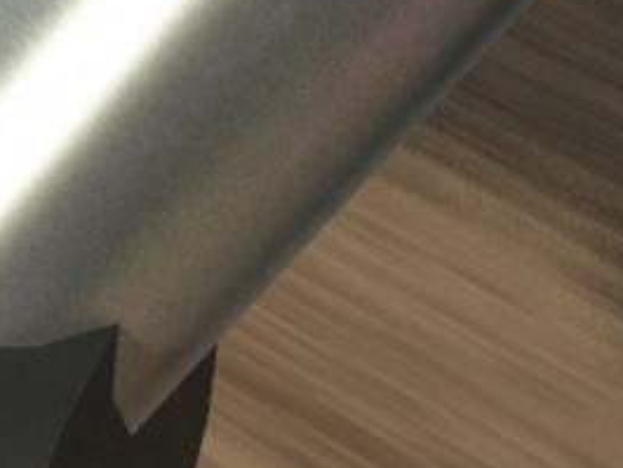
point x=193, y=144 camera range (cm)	26.0
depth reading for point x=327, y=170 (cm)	27.0
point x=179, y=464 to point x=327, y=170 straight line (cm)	6.6
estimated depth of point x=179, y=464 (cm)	32.1
